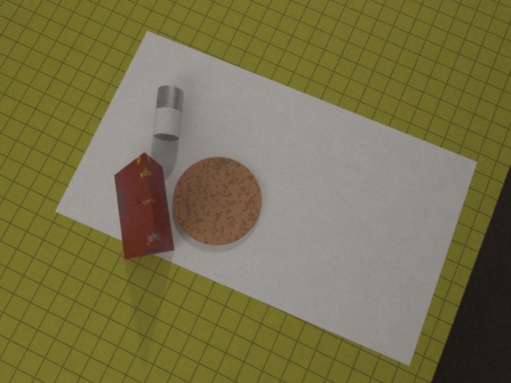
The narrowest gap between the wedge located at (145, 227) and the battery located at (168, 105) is 3 centimetres.
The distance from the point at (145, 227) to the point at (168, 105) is 12 centimetres.
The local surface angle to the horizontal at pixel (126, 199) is 49 deg.
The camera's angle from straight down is 8 deg.
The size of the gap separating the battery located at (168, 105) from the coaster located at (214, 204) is 3 centimetres.
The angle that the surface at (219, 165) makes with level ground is 0 deg.
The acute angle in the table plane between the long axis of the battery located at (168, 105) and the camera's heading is 1 deg.
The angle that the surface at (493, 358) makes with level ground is 90 deg.
